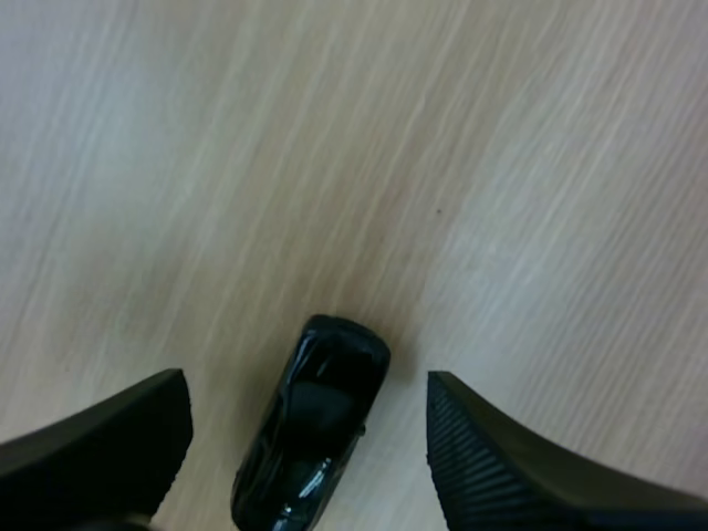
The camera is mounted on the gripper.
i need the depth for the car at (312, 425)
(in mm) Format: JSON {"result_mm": 119}
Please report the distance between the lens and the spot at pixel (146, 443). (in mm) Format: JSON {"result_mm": 93}
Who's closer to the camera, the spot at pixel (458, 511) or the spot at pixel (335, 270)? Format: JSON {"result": "spot at pixel (458, 511)"}
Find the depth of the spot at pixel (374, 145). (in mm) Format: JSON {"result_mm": 126}
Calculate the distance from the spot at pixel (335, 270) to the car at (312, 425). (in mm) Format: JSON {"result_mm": 45}
